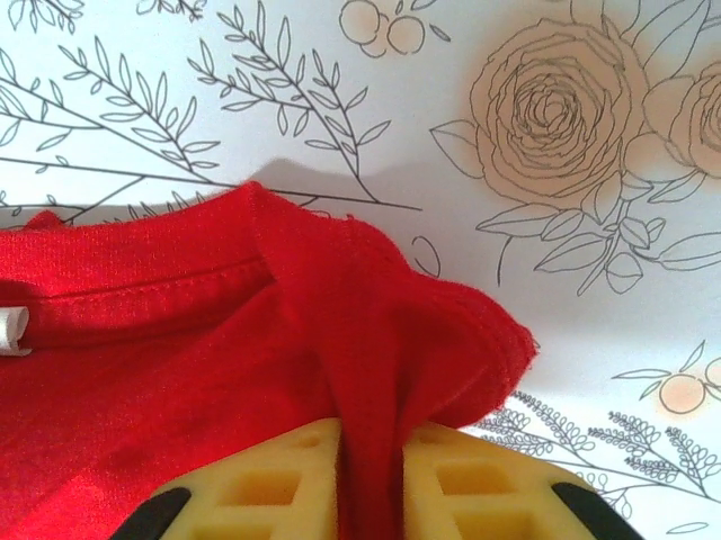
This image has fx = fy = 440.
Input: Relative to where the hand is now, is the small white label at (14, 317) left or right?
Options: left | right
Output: left
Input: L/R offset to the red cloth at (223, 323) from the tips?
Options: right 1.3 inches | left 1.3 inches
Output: left 1.3 inches
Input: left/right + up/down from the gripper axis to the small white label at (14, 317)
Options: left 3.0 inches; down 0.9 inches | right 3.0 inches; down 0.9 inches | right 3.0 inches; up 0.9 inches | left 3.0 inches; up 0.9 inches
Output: left 3.0 inches; up 0.9 inches
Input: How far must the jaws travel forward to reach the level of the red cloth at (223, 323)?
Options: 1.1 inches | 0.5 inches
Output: 0.5 inches
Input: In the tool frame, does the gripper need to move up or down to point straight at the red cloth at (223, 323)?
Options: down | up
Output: up
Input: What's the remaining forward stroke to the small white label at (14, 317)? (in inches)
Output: 0.5 inches.
